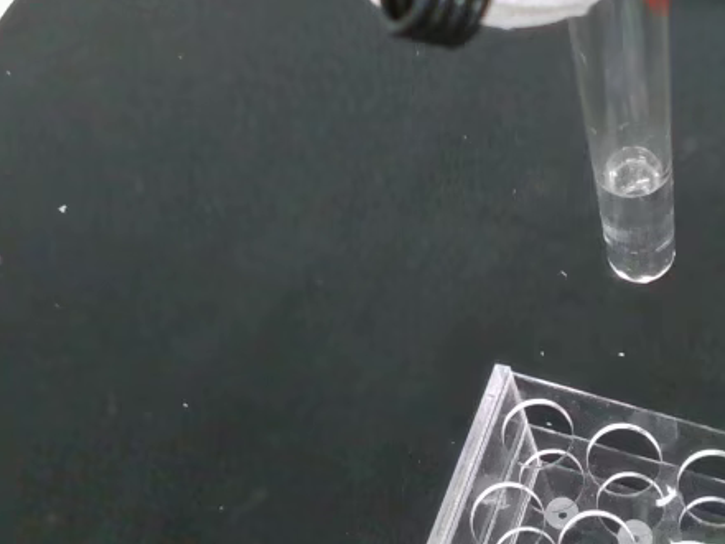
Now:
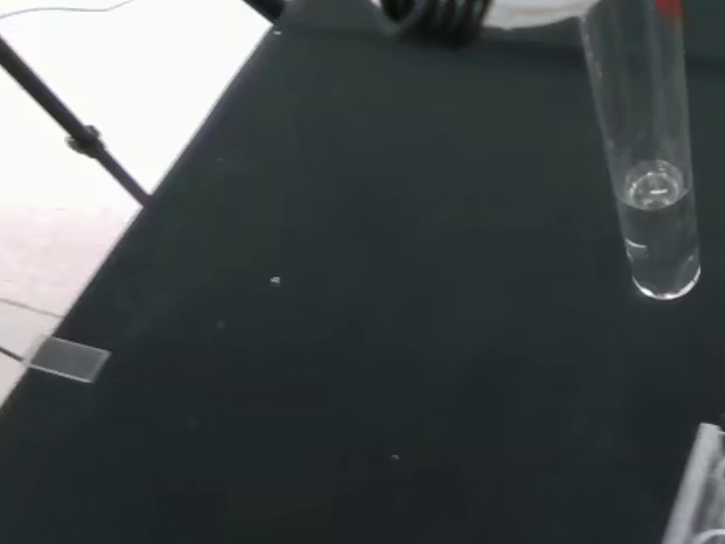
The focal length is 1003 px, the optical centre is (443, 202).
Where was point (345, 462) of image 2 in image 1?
[131, 411]
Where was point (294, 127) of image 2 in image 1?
[96, 38]
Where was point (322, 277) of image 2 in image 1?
[118, 206]
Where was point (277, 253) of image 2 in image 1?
[69, 178]
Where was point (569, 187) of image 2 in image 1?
[394, 106]
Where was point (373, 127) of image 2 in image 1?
[185, 39]
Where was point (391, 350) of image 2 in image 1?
[190, 286]
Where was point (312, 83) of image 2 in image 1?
out of view
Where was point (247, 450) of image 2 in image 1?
[23, 400]
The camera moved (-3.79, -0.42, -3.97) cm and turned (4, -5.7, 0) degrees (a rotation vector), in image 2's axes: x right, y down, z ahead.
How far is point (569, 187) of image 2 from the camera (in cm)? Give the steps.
Same point in image 1: (394, 106)
Lens distortion: small
Without the rotation = (394, 106) rotated by (-4, 5.7, 0) degrees = (494, 176)
Parallax in x = 494 - 569 = -75 px
Pixels from centre = 494 - 443 = 51 px
Depth = (focal length * move right - pixels from centre * move ahead) / parallax = (1003 * (-3.79) - 51 * (-3.97)) / (-75) = (-3801.37 - (-202.47)) / (-75) = -3598.9 / (-75) = 48.0 cm
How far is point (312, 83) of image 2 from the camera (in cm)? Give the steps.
Same point in image 1: out of view, so can't triangulate
Depth by eye: about 58.9 cm
